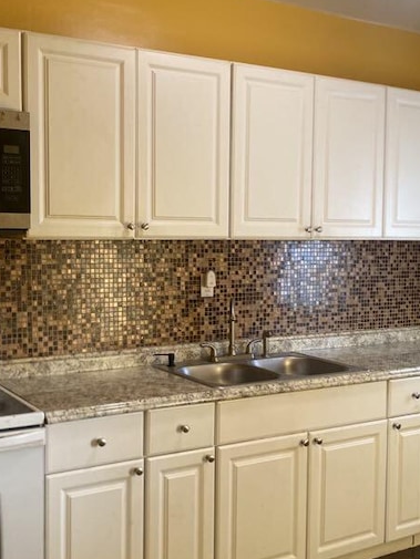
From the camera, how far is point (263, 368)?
10.2ft

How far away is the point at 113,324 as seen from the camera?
2.95 metres

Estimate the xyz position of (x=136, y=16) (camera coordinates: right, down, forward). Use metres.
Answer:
(-0.31, -1.12, 2.96)

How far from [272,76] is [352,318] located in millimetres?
1375

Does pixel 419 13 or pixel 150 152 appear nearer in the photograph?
pixel 150 152

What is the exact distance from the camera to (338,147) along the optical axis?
3.21 m

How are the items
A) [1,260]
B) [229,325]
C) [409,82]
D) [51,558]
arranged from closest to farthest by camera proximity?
[51,558]
[1,260]
[229,325]
[409,82]

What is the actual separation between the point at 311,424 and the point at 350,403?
0.22 meters

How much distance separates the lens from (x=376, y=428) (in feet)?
9.82

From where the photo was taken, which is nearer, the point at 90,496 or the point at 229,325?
the point at 90,496

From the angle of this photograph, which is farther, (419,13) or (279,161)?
(419,13)

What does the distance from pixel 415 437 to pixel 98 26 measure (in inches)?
88.3

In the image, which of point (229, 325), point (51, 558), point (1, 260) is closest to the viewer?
point (51, 558)

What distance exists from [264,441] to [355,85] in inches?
66.3

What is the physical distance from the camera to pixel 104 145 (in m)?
2.59

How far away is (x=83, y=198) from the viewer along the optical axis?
101 inches

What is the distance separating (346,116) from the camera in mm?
3227

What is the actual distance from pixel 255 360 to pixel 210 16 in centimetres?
158

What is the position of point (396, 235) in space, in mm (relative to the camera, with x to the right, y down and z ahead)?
(913, -217, 3455)

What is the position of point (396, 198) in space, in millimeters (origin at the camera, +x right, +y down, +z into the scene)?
(907, -394, 3433)

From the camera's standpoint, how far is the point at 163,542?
247cm

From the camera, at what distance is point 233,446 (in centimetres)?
260

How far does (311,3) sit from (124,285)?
1.65 m
